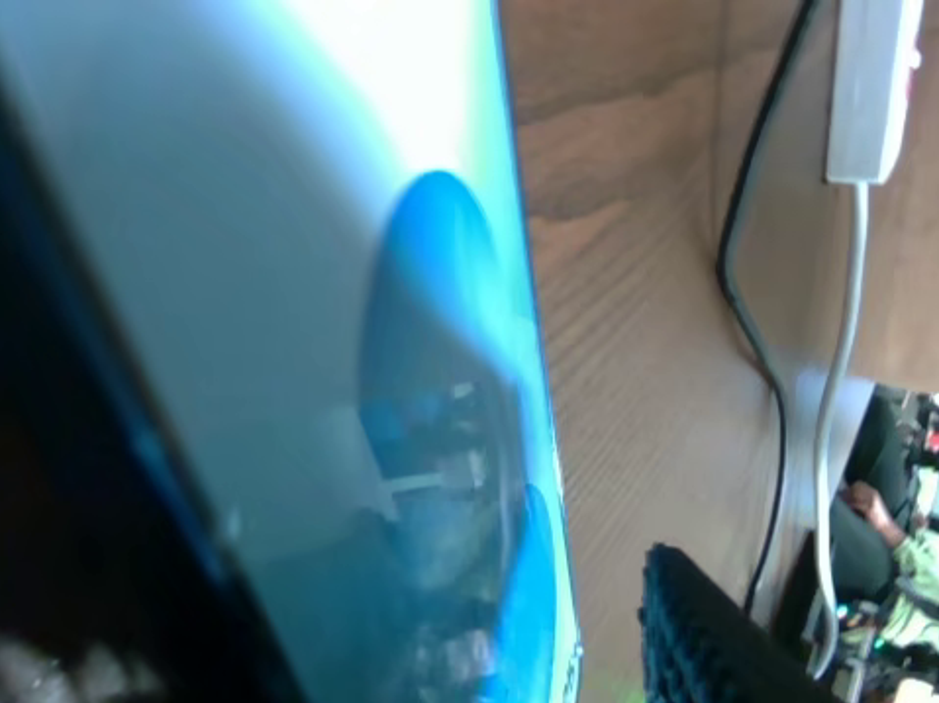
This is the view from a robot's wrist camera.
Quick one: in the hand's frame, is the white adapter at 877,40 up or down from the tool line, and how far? up by 7.4 cm
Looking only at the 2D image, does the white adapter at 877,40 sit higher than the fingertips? yes
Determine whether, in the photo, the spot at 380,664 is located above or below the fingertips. below
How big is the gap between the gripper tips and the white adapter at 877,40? 28.0 cm
